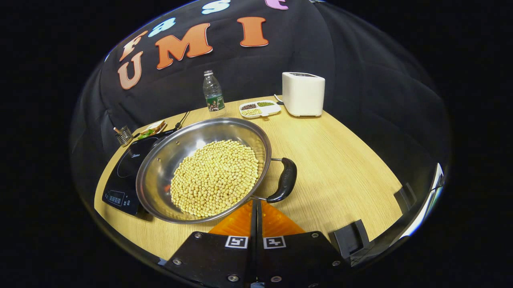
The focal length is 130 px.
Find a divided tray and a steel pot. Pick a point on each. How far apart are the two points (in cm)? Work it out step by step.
Divided tray: pixel (258, 109), depth ≈ 48.6 cm
Steel pot: pixel (160, 160), depth ≈ 24.3 cm
Gap in the image plane ≈ 31.6 cm
Depth gap = 48.6 - 24.3 = 24.3 cm
Total distance = √(gap in the image plane² + depth gap²) = √(31.6² + 24.3²) = 39.9 cm
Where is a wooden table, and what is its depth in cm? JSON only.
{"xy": [344, 172], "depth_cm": 22.5}
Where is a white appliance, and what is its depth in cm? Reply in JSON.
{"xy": [302, 94], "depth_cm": 36.7}
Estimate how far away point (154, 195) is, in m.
0.17
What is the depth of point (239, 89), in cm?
70.4
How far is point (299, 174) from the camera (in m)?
0.24
